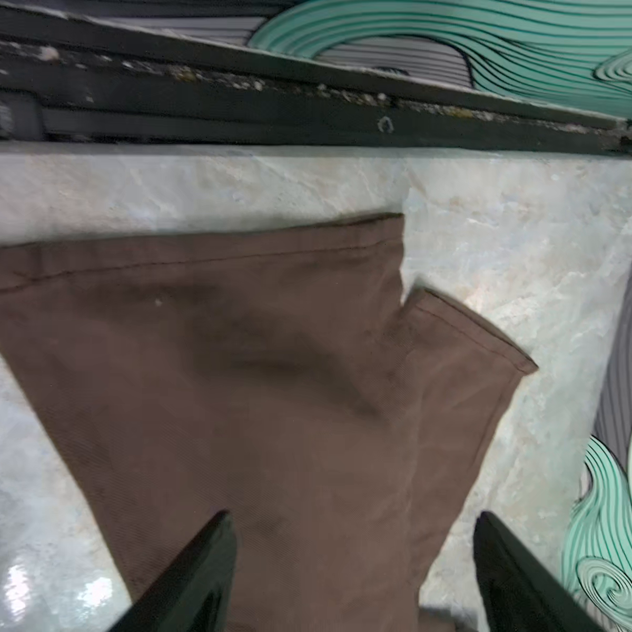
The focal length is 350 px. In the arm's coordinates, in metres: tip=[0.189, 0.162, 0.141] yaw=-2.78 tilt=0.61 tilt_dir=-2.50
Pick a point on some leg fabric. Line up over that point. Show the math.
Leg fabric: at (239, 383)
Spot straight below the gripper: (217, 357)
Offset right in the image ≈ 0.007 m
Offset up in the image ≈ -0.012 m
Image right, in the arm's axes = (cos(yaw), sin(yaw)) = (cos(-2.78), sin(-2.78)) = (-0.935, -0.354)
Image up, in the arm's axes = (-sin(yaw), cos(yaw)) = (0.354, -0.935)
Move = offset right * image right + offset up * image up = 0.007 * (-0.935, -0.354) + (-0.012) * (0.354, -0.935) = (-0.011, 0.009) m
Target = tip + move = (0.189, 0.162) + (-0.011, 0.009) = (0.178, 0.171) m
Length of the move = sqrt((-0.011)^2 + 0.009^2) = 0.014 m
Lined up to begin with (within 0.02 m)? 0.014 < 0.02, so yes
